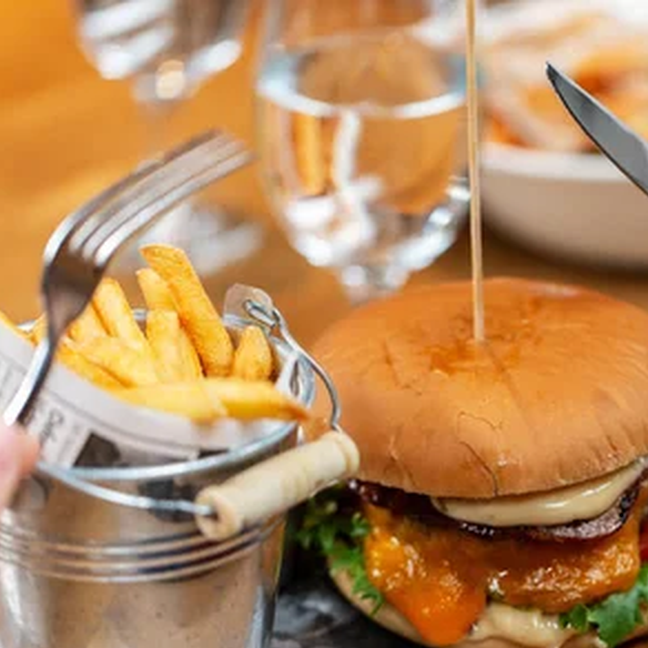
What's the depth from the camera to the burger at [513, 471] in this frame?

30.4 in

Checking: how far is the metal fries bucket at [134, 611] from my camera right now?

28.0 in

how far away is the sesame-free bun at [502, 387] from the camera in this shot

31.1 in

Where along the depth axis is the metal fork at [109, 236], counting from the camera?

27.5 in

